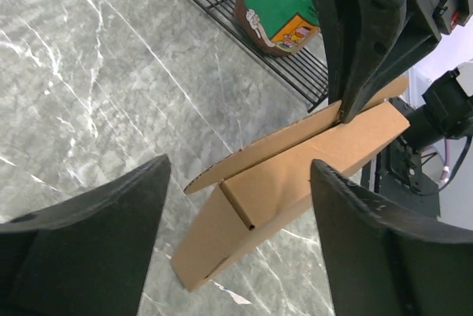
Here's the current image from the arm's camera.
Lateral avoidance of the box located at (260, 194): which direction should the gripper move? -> left
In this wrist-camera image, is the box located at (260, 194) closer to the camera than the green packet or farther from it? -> closer
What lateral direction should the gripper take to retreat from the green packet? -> left
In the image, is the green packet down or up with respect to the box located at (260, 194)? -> up
